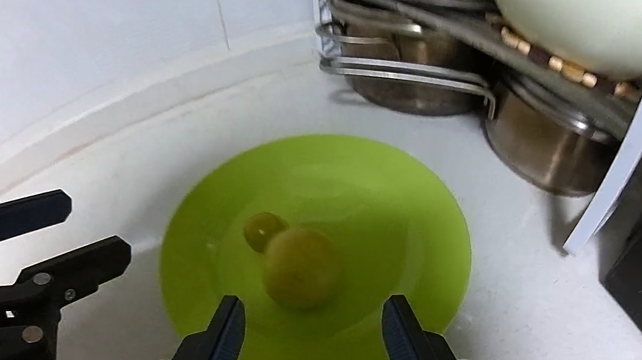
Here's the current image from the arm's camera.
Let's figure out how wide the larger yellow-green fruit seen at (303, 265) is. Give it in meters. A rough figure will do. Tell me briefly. 0.05 m
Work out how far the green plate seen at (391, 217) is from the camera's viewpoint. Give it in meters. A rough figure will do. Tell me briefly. About 0.26 m from the camera.
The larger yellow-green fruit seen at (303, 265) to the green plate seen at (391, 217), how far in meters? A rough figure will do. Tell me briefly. About 0.09 m apart.
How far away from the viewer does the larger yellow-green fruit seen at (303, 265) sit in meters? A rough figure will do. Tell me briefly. 0.20 m.
